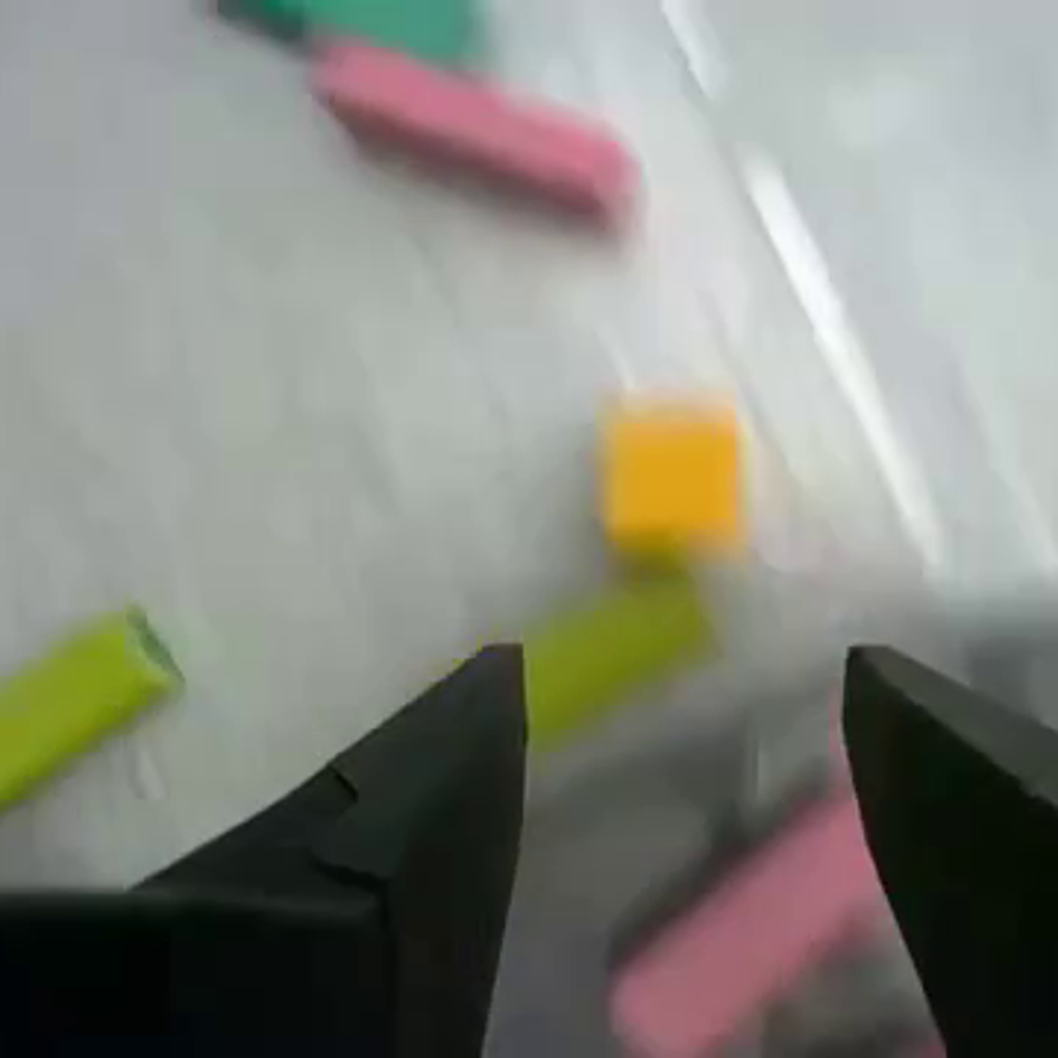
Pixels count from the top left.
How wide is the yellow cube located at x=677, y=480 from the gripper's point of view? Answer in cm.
My estimate is 3.2 centimetres.
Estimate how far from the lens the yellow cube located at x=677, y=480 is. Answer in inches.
Around 8.5 inches.
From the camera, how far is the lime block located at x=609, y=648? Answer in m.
The lime block located at x=609, y=648 sits about 0.231 metres away.
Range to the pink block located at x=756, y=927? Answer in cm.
Roughly 21.9 centimetres from the viewpoint.
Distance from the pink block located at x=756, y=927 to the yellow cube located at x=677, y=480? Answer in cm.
Roughly 10.4 centimetres in a straight line.
